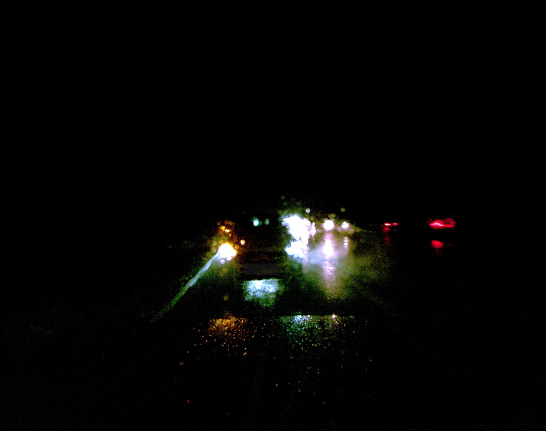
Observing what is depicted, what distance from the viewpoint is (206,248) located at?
29.3 ft

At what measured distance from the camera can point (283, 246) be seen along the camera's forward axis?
419cm

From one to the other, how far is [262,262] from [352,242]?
933cm

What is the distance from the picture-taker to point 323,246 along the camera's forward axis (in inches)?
260

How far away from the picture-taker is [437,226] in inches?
684

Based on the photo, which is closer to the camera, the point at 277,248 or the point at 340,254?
the point at 277,248

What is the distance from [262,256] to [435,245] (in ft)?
67.4

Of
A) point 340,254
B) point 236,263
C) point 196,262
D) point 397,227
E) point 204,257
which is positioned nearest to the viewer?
point 236,263

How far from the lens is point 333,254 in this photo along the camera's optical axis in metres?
5.84

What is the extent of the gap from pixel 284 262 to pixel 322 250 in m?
2.91

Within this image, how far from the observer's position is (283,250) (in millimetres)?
4061

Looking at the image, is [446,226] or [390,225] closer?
[446,226]

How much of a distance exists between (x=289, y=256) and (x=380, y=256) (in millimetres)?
2215

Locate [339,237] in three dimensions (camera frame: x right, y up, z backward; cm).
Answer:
(544, -167, -1605)

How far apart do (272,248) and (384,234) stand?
1701 centimetres

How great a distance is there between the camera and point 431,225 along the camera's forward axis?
18041 millimetres

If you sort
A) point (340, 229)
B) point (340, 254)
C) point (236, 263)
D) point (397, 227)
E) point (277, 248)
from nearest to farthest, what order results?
point (236, 263), point (277, 248), point (340, 254), point (340, 229), point (397, 227)

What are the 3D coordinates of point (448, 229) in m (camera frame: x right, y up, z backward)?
(14.96, -1.05, -16.45)

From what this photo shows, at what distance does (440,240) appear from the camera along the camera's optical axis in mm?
12299

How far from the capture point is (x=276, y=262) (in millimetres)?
3794

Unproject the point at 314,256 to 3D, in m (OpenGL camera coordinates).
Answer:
(1.51, -1.46, -7.22)

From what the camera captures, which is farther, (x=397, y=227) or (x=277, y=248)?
(x=397, y=227)

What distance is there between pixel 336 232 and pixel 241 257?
13.6m
